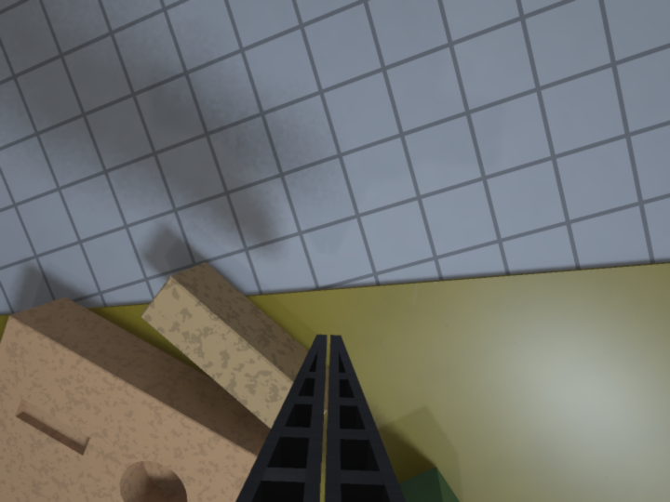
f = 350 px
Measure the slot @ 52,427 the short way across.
1.1 centimeters

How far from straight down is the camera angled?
12 deg

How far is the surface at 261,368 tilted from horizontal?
0 deg

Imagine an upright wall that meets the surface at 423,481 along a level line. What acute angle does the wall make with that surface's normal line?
90 deg

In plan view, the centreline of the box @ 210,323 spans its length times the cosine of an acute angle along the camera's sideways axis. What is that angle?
40 deg

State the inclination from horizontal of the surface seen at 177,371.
90 deg

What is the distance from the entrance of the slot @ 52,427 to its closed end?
0.4 centimeters

